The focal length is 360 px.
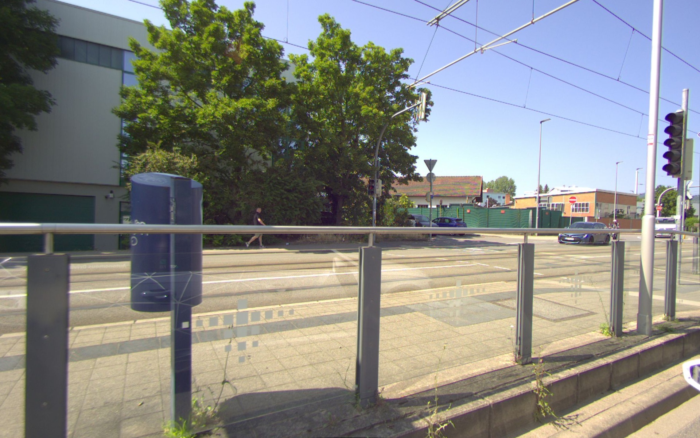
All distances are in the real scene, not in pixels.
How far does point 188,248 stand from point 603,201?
212 feet

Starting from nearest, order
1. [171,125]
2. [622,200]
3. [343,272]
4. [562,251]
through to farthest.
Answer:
[343,272], [562,251], [171,125], [622,200]

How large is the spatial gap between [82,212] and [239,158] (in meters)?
9.58

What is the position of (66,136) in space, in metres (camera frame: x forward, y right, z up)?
(17.49, -13.92, 3.99)

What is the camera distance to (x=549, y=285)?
590cm

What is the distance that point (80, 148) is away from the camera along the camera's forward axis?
1776cm

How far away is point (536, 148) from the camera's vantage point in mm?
29848

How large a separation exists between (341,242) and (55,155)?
14.3m

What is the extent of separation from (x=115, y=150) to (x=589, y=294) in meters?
21.0

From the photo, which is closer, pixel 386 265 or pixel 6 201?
pixel 386 265

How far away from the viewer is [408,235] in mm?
20566

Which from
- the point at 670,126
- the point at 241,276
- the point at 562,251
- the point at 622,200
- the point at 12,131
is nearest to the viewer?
the point at 241,276

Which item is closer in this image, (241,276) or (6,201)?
(241,276)

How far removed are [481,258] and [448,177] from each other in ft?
146

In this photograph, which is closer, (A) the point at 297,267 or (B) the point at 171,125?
(A) the point at 297,267

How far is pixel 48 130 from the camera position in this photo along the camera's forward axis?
674 inches

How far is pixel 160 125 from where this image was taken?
55.8 ft

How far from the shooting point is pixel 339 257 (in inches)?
414

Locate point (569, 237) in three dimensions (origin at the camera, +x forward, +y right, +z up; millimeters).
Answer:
(22444, 13564, -959)

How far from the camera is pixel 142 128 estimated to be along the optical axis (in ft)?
48.9

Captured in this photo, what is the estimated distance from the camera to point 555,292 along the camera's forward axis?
5.33 m

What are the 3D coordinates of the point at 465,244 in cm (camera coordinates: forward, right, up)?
(1801, 563, -110)

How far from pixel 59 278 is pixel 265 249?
25.7ft
